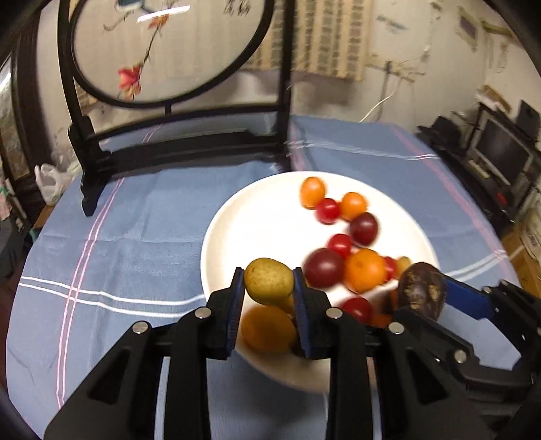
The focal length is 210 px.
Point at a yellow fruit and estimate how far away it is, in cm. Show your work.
Position in the image: (267, 278)
Endpoints: (244, 281), (293, 281)
Size in the image = 293 − 244 = 49 px
True size ≈ 2.7 cm
Depth = focal length × true size ÷ size in the image = 210 × 2.7 ÷ 49 = 11.6 cm
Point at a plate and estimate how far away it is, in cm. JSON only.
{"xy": [263, 220], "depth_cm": 23.8}
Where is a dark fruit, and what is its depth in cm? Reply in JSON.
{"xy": [363, 226], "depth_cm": 20.3}
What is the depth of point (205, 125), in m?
0.44
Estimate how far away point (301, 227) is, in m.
0.24
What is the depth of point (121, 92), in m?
0.20
